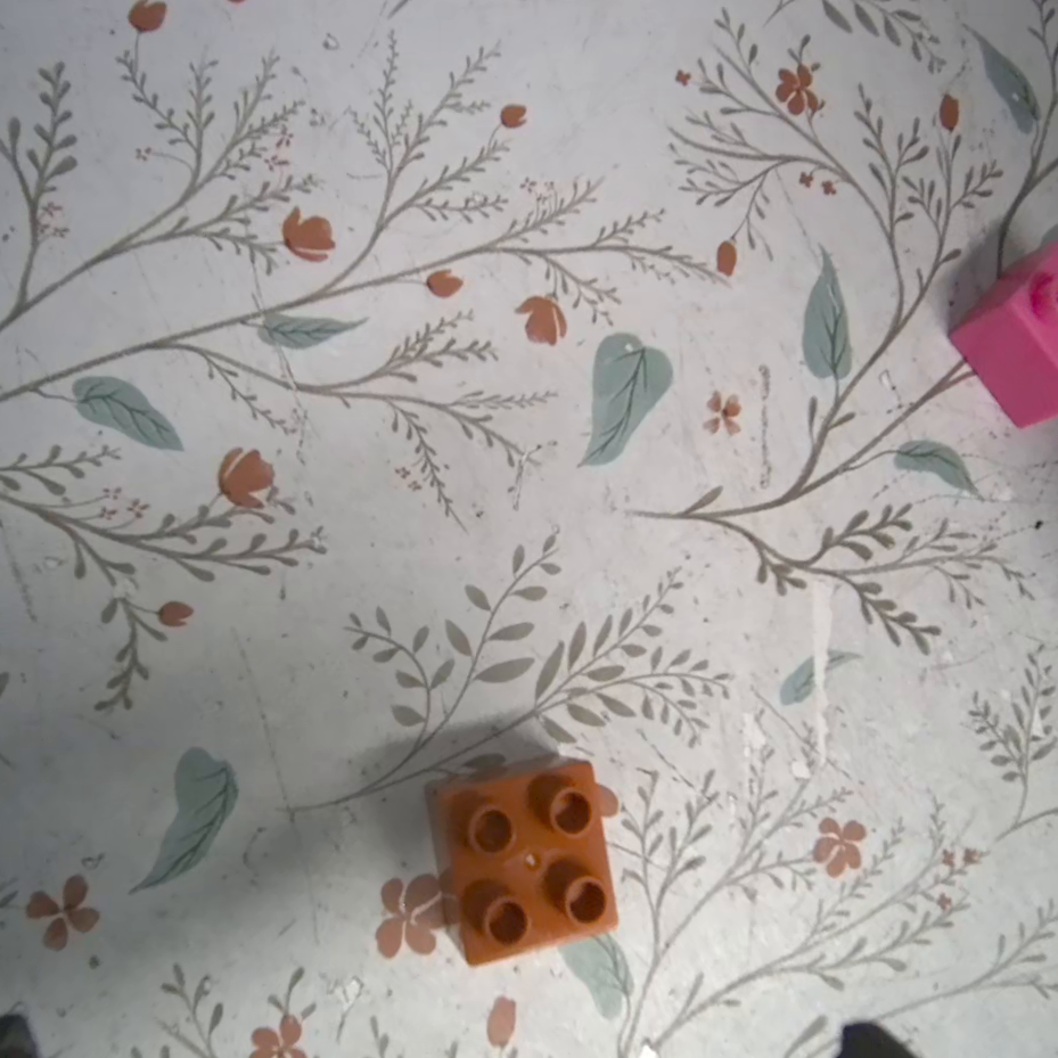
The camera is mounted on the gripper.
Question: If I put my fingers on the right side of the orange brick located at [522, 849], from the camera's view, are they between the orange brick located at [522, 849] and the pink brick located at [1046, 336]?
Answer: Yes

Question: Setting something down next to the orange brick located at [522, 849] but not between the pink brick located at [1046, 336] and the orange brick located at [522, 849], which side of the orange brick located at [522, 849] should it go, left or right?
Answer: Left

